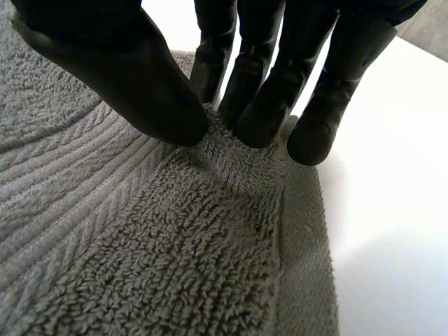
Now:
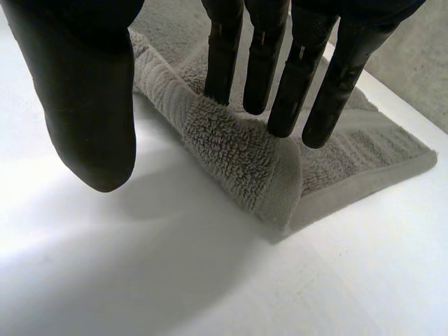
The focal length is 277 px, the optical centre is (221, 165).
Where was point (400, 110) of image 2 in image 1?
out of view
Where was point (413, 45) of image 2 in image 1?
out of view
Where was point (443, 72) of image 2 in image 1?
out of view
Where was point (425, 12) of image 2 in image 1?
out of view
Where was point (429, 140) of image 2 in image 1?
out of view
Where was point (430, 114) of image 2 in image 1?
out of view
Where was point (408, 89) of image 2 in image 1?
out of view
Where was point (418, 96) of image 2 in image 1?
out of view
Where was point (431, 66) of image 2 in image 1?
out of view
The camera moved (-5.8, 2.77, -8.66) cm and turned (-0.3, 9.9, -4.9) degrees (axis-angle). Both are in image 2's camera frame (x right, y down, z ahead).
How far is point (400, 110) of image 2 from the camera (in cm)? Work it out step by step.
In image 1: out of view, so can't triangulate
Depth ≈ 51.9 cm
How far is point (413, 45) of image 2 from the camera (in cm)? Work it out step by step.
In image 1: out of view, so can't triangulate
Depth ≈ 54.4 cm
